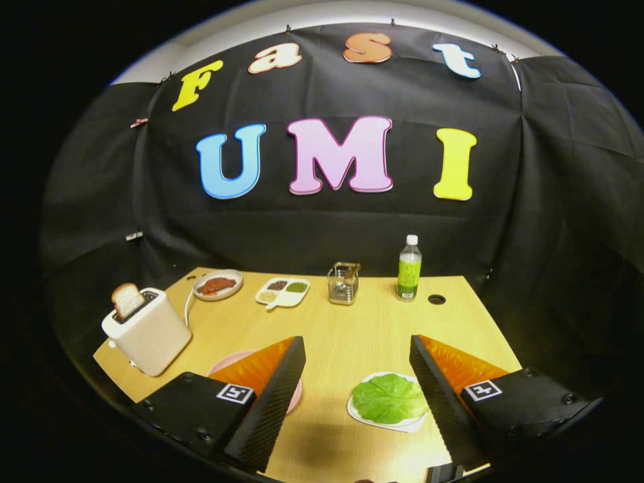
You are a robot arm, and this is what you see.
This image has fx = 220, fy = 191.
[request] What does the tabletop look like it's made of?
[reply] Light wood or wood laminate
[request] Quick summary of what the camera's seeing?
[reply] A fisheye view past two gripper fingers of a wooden table set with food and kitchen items, with colourful letters on a black cloth backdrop behind it.
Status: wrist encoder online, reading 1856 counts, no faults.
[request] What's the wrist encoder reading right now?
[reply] The wrist encoder is reading 1856 counts.
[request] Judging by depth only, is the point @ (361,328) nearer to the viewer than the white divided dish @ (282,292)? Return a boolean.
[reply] True
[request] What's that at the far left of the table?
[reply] It's a white toaster with a slice of bread sticking out of the top.
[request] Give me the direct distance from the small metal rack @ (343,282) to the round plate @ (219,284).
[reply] Approx. 18.6 inches
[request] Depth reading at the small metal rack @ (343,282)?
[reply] Approx. 23.4 inches
